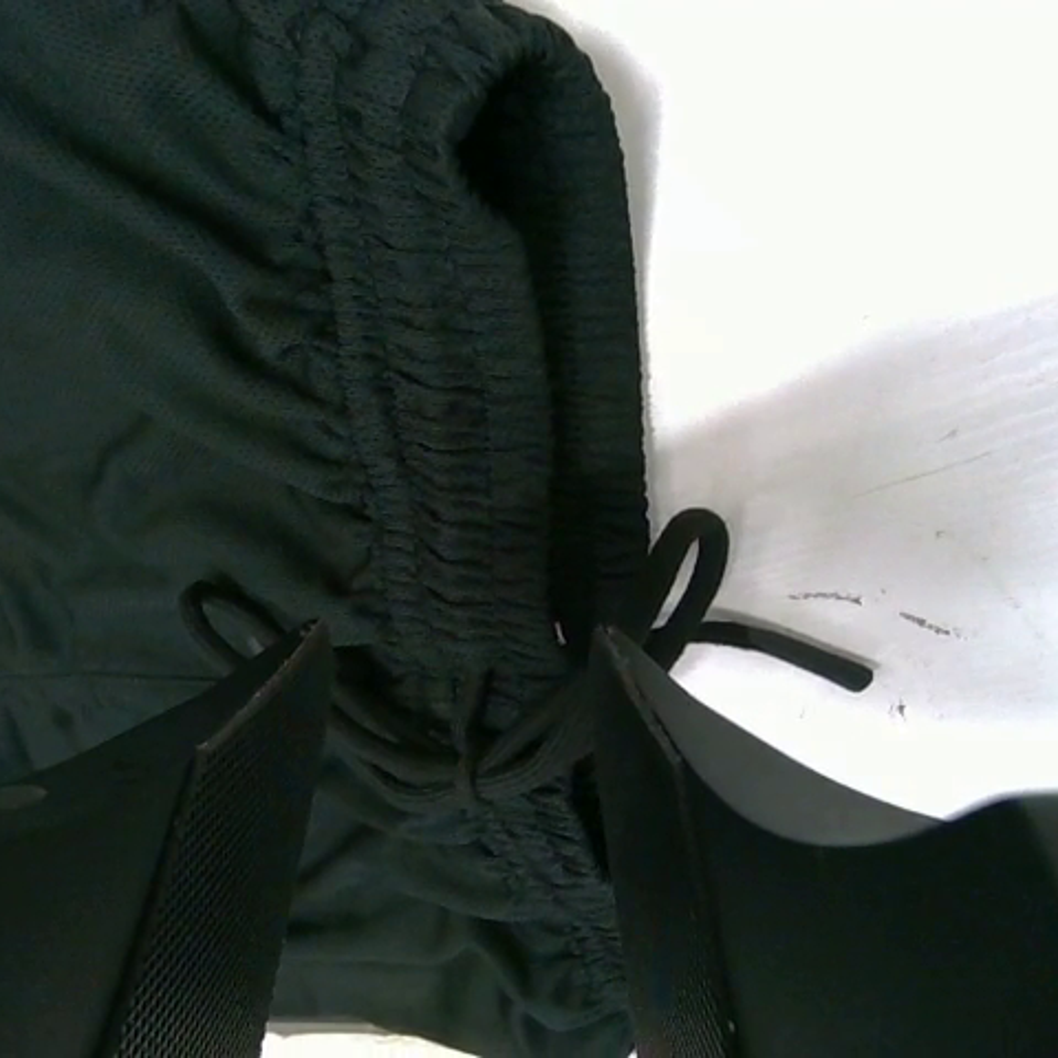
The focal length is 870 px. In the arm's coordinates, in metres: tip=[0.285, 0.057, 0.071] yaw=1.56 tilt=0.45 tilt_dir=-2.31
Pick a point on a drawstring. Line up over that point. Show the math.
Drawstring: at (693, 583)
Where the gripper would land: (538, 505)
Offset right in the image ≈ 0.034 m
Offset up in the image ≈ -0.021 m
Image right, in the arm's axes = (cos(yaw), sin(yaw)) = (cos(1.56), sin(1.56)) = (0.011, 1.000)
Image up, in the arm's axes = (-sin(yaw), cos(yaw)) = (-1.000, 0.011)
Move = offset right × image right + offset up × image up = 0.034 × (0.011, 1.000) + (-0.021) × (-1.000, 0.011) = (0.021, 0.034) m
Target = tip + move = (0.285, 0.057) + (0.021, 0.034) = (0.306, 0.091) m
Length of the move = √(0.021² + 0.034²) = 0.040 m
Lined up to begin with (within 0.02 m)? 0.040 ≥ 0.02, so no
